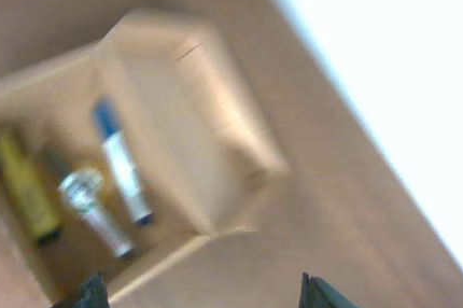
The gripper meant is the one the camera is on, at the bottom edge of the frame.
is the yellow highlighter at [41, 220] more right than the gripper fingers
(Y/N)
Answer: N
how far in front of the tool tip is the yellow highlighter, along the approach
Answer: 211 millimetres
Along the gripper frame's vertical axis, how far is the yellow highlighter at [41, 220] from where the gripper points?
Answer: 116 millimetres down
